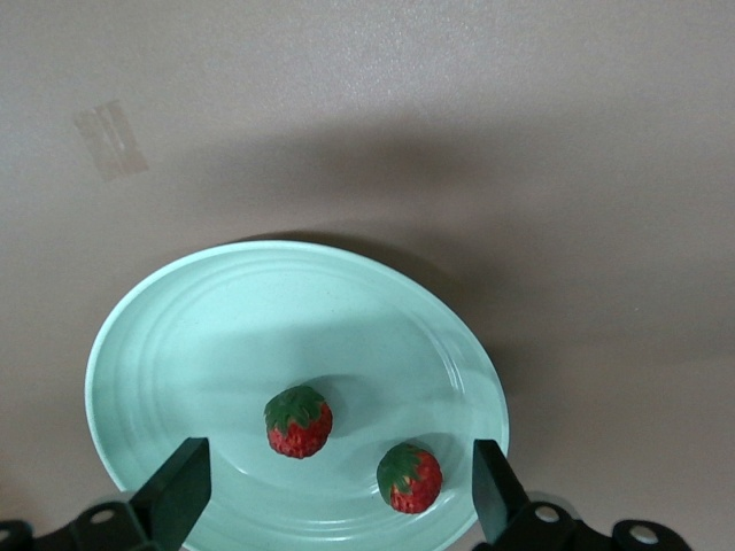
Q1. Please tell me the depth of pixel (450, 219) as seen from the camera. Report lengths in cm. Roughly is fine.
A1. It's 19 cm away.

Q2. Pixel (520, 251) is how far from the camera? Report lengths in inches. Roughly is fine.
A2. That's 8 in.

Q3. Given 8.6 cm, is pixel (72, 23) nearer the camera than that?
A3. Nope.

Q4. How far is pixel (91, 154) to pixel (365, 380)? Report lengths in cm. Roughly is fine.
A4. Approximately 16 cm.

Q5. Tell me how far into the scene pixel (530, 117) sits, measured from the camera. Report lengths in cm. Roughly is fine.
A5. Looks like 17 cm.

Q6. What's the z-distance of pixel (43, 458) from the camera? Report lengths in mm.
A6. I'd estimate 257 mm.

